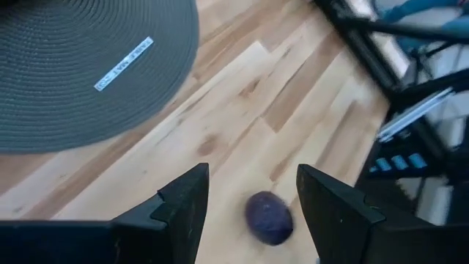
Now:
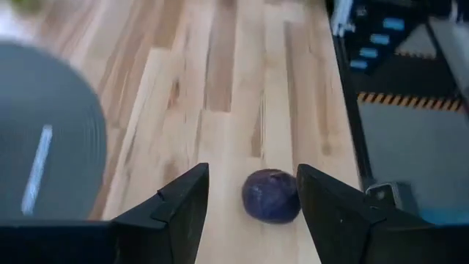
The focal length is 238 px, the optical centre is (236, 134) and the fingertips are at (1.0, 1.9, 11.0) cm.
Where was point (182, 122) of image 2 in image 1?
[241, 114]
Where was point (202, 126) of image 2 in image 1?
[252, 128]
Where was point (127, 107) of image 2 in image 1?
[213, 70]
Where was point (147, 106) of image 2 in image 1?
[226, 81]
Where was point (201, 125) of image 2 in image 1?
[251, 127]
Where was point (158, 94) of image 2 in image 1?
[239, 79]
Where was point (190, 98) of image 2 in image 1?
[257, 100]
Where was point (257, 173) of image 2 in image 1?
[265, 193]
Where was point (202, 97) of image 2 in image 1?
[266, 106]
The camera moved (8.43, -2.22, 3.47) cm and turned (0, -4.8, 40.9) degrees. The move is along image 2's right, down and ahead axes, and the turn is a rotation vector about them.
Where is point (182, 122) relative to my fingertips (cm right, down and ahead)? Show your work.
In image 1: (241, 114)
Lens distortion: small
Without the rotation = (241, 114) rotated by (0, 4.8, -40.9) degrees = (245, 109)
Parallax in x = 245 - 182 = 63 px
Pixels from centre = 245 - 236 = 9 px
Depth = (focal length · move right - pixels from centre · move ahead) / parallax = (238 · 8.43 - 9 · 3.47) / 63 = (2006.34 - 31.23) / 63 = 1975.11 / 63 = 31.4 cm
Right of the camera = (x - centre x) · depth / focal length = (182 - 236) · 31.4 / 238 = -7.1 cm
Down from the camera = (y - centre y) · depth / focal length = (122 - 134) · 31.4 / 238 = -1.6 cm
Offset = (right, down, depth) - fingertips = (-7.1, -1.6, 31.4) - (1.0, 1.9, 11.0) = (-8.1, -3.5, 20.4) cm
Is that point where the fingertips would close? no
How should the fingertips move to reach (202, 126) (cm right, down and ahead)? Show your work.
In image 1: (252, 128)
Lens distortion: small
Without the rotation = (252, 128) rotated by (0, 4.8, -40.9) degrees = (263, 112)
Parallax in x = 263 - 202 = 61 px
Pixels from centre = 263 - 236 = 27 px
Depth = (focal length · move right - pixels from centre · move ahead) / parallax = (238 · 8.43 - 27 · 3.47) / 61 = (2006.34 - 93.69) / 61 = 1912.65 / 61 = 31.4 cm
Right of the camera = (x - centre x) · depth / focal length = (202 - 236) · 31.4 / 238 = -4.5 cm
Down from the camera = (y - centre y) · depth / focal length = (126 - 134) · 31.4 / 238 = -1.1 cm
Offset = (right, down, depth) - fingertips = (-4.5, -1.1, 31.4) - (1.0, 1.9, 11.0) = (-5.5, -3.0, 20.4) cm
Is that point where the fingertips would close? no
